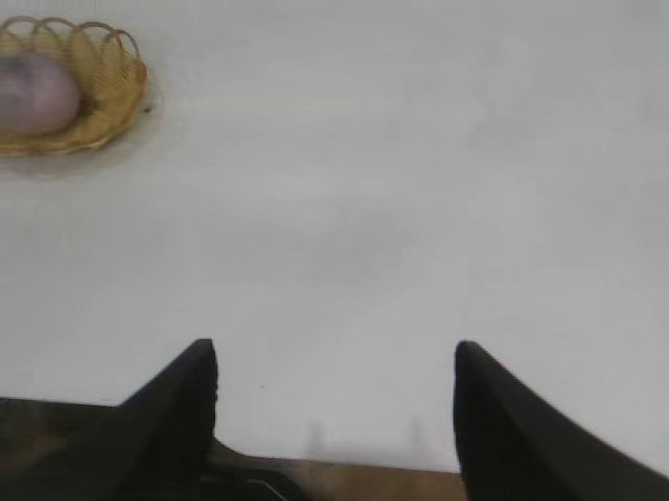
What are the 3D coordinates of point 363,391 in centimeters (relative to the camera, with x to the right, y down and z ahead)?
(1.6, 9.4, 33.1)

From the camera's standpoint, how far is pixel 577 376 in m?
0.33

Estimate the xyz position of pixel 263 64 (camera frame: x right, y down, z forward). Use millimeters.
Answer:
(-62, -146, 448)

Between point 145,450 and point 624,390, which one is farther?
point 624,390

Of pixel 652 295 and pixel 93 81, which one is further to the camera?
pixel 93 81

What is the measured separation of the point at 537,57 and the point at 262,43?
0.23m

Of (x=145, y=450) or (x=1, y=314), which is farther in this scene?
(x=1, y=314)

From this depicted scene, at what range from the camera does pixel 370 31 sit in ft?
1.49

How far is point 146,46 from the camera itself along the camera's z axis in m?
0.46

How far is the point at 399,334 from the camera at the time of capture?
13.55 inches

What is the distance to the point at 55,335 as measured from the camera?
0.36m

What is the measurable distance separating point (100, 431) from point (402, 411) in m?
0.26

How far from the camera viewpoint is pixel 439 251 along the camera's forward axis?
0.37 meters

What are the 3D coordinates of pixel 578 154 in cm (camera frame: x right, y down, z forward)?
(17.5, -6.2, 39.2)

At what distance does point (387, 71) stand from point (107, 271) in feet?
0.86

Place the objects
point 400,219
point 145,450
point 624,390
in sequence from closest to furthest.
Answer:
1. point 145,450
2. point 624,390
3. point 400,219

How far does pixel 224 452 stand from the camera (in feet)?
1.05

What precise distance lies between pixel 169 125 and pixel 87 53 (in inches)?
3.36

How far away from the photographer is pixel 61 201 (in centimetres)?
39.9

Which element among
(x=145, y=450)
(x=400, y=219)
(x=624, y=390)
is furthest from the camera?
(x=400, y=219)

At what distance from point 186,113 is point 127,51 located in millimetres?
62

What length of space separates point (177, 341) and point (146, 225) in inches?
3.59

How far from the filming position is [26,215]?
1.299 ft
